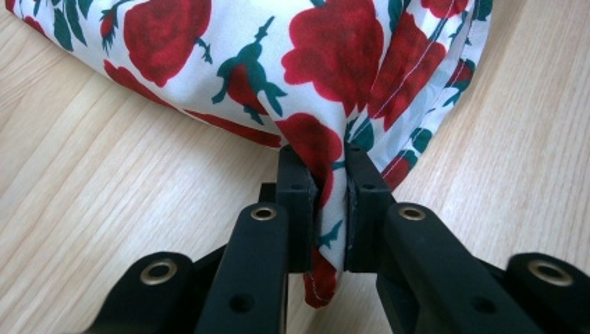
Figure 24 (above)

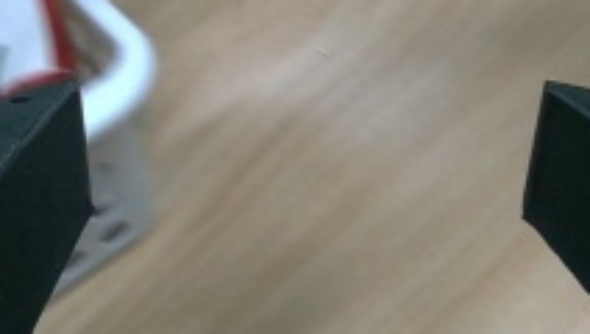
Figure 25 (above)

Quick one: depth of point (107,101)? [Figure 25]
121mm
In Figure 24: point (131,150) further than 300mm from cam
no
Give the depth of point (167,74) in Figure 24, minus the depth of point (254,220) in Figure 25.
-93mm
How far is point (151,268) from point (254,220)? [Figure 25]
34mm
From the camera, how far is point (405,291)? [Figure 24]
69mm
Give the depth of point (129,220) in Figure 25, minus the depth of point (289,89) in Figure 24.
89mm
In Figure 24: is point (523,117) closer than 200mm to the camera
yes
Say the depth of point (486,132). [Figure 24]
122mm
